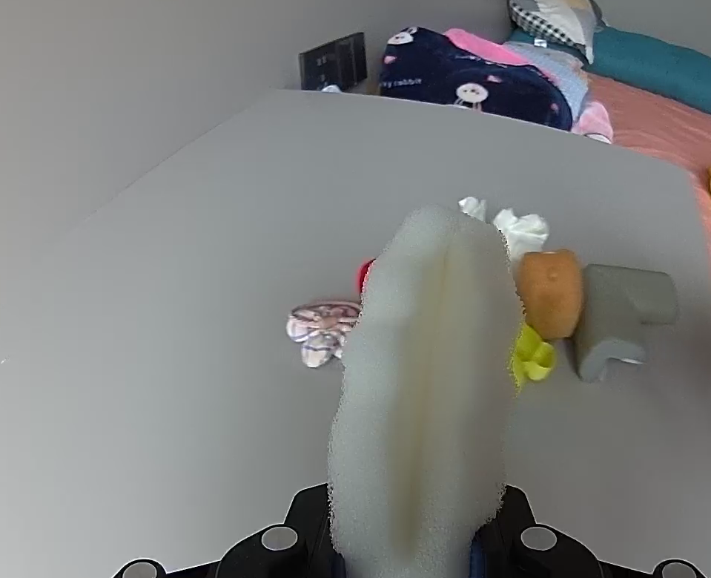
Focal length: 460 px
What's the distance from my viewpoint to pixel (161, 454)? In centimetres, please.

approx. 18.9 centimetres

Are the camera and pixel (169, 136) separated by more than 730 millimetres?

no

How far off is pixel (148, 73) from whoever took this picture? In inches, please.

approx. 14.5 inches

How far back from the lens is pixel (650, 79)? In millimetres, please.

approx. 1437 millimetres

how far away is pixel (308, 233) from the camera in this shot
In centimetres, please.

approx. 30.5 centimetres

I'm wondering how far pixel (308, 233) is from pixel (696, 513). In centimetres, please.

approx. 27.8 centimetres

